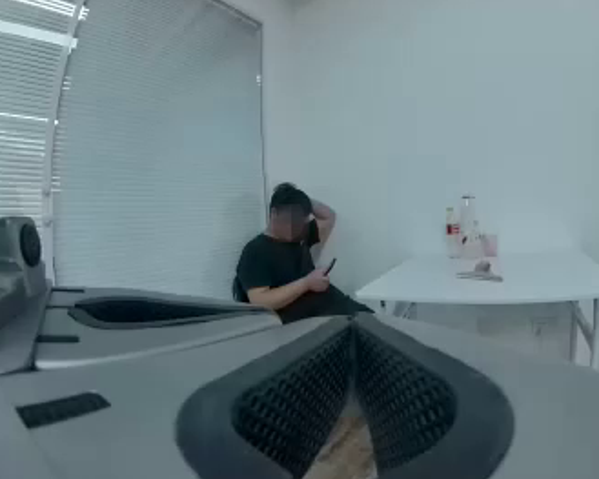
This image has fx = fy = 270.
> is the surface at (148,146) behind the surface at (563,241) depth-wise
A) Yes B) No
A
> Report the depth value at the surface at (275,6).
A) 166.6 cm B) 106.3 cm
A
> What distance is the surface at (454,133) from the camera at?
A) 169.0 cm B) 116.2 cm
B
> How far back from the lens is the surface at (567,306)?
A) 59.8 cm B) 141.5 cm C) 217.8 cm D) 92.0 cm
D
